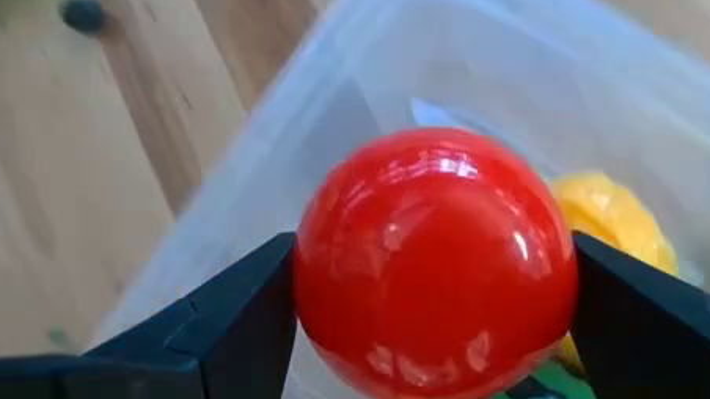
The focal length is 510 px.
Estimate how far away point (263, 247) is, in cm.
9.5
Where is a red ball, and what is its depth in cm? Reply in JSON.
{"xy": [435, 266], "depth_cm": 8.4}
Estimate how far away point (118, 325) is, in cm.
19.6
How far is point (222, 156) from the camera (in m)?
0.201
